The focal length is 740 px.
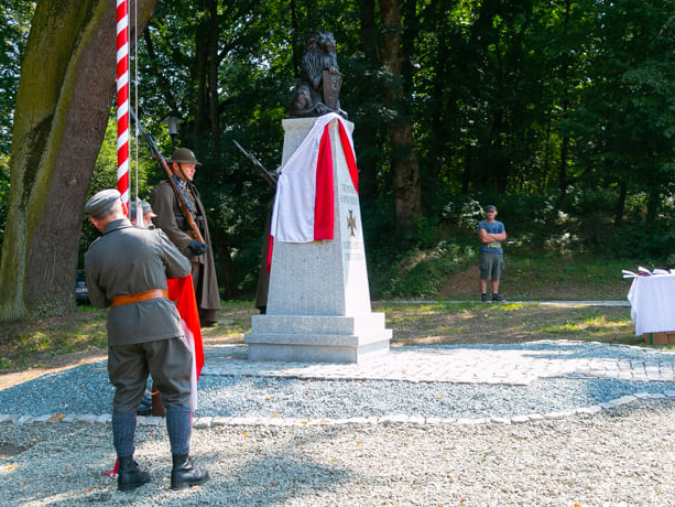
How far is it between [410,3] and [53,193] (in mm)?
16338

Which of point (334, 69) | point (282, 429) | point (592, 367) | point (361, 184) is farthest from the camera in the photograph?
point (361, 184)

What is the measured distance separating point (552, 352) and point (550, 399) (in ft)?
9.11

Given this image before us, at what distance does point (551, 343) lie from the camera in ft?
32.5

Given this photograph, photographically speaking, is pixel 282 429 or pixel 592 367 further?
pixel 592 367

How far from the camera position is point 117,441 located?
178 inches

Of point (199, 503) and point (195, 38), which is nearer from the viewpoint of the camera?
point (199, 503)

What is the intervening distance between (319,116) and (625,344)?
5.20 m

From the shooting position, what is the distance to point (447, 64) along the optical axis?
2483 centimetres

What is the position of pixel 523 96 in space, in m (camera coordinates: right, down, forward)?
(6.33, -5.36, 25.42)

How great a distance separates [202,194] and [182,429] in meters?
18.7

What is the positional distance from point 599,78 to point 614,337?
12.8 metres

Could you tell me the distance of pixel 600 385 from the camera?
669 centimetres

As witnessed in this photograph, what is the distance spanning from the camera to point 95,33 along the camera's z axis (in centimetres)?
1131

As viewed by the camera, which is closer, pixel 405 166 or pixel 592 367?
pixel 592 367

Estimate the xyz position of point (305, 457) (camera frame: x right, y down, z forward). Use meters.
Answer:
(-0.22, 1.37, 4.99)

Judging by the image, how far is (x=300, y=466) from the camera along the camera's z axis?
482 centimetres

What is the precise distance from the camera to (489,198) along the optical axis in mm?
23914

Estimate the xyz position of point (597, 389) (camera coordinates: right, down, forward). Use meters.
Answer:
(2.23, 1.17, 6.53)

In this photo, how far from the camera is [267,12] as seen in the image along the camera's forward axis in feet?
85.2

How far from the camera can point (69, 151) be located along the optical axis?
11497 mm

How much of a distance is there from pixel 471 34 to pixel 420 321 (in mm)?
14189

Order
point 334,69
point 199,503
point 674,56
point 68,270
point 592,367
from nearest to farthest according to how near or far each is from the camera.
point 199,503 → point 592,367 → point 334,69 → point 68,270 → point 674,56
